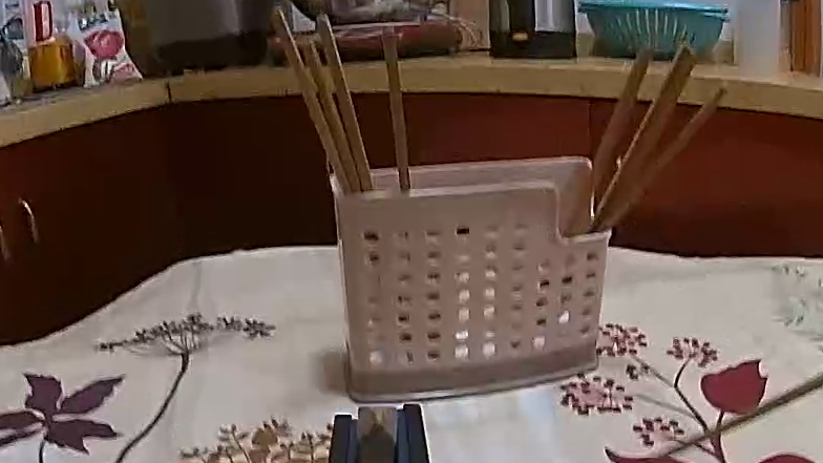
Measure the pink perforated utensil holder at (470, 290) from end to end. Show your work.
True size ≈ 15.7 cm
Edges: (468, 164), (485, 389)
Apparent size = √((485 − 468)² + (389 − 164)²) = 226 px
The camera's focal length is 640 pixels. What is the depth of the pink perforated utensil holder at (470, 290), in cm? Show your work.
Depth = focal length × true size ÷ apparent size = 640 × 15.7 ÷ 226 = 44.5 cm
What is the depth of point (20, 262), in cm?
81.6
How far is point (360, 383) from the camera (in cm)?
43.5
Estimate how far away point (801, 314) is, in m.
0.51
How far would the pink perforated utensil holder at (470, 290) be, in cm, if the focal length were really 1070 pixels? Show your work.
Depth = focal length × true size ÷ apparent size = 1070 × 15.7 ÷ 226 = 74.3 cm
